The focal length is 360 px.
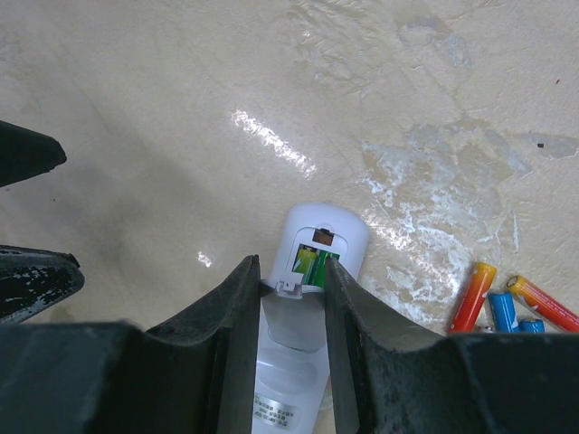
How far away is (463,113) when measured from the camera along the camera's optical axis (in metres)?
0.201

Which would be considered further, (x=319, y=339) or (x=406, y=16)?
(x=406, y=16)

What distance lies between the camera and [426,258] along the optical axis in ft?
0.641

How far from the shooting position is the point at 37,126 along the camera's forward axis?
0.771 feet

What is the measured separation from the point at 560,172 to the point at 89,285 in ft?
0.923

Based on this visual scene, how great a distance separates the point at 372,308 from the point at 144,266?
0.168m

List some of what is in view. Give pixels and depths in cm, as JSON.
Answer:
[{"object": "small white clip", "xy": [290, 286], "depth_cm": 15.0}]

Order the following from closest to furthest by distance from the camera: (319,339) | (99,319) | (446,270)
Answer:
(319,339)
(446,270)
(99,319)

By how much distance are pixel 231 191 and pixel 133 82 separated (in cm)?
10.0

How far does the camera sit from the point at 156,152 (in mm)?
222

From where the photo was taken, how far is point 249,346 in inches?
3.82

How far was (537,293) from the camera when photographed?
0.178 metres

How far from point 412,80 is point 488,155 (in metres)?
0.061

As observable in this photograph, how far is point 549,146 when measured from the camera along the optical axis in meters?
0.193

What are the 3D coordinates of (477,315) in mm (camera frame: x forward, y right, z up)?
(181, 93, -47)

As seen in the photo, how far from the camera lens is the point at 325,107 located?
0.693ft

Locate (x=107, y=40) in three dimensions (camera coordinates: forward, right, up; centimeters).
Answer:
(23.5, -12.7, 12.2)

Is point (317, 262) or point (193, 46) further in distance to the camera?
point (193, 46)
